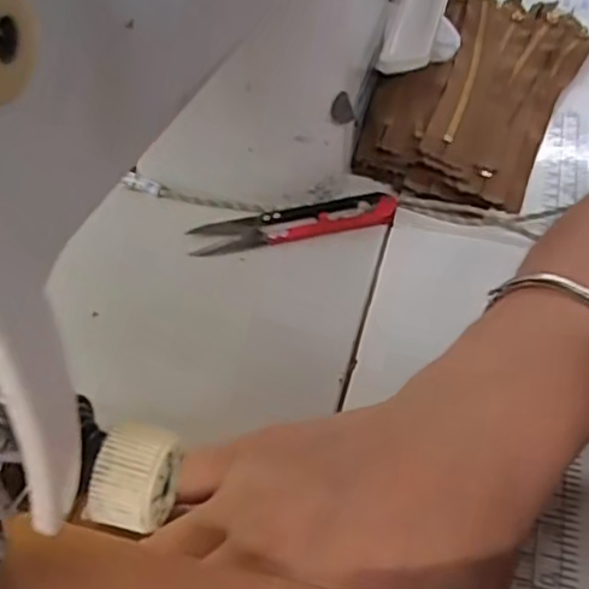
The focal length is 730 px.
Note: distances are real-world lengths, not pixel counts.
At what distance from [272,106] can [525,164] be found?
0.161m

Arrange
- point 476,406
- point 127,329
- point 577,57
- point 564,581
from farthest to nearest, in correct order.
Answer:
point 577,57
point 127,329
point 564,581
point 476,406

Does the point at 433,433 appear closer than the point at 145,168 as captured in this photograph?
Yes

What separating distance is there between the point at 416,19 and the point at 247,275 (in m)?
0.191

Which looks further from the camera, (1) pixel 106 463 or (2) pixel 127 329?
(2) pixel 127 329

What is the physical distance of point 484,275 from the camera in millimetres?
364

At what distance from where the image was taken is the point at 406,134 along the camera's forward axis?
1.359 ft

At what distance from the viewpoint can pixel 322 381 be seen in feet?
1.044

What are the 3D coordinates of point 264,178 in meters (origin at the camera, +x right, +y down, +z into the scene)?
(-0.016, -0.059, 0.377)

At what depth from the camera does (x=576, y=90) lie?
461mm

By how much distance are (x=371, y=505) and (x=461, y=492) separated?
2.7 centimetres

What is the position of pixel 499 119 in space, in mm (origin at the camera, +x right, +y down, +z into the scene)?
(120, -103, 438)

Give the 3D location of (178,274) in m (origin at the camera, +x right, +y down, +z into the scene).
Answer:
(-0.057, -0.010, 0.358)

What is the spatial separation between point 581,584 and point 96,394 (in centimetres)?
19.8

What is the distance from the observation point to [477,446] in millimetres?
220

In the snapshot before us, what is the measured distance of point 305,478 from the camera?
215mm

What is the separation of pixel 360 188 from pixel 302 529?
24.3cm

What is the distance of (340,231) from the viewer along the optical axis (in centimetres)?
38.0

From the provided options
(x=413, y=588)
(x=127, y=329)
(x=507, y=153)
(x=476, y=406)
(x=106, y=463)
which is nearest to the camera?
(x=106, y=463)

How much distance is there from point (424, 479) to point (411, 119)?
0.840ft

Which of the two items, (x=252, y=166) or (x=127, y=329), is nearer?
(x=127, y=329)

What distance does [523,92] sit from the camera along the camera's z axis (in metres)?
0.457

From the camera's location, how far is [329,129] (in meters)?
0.364
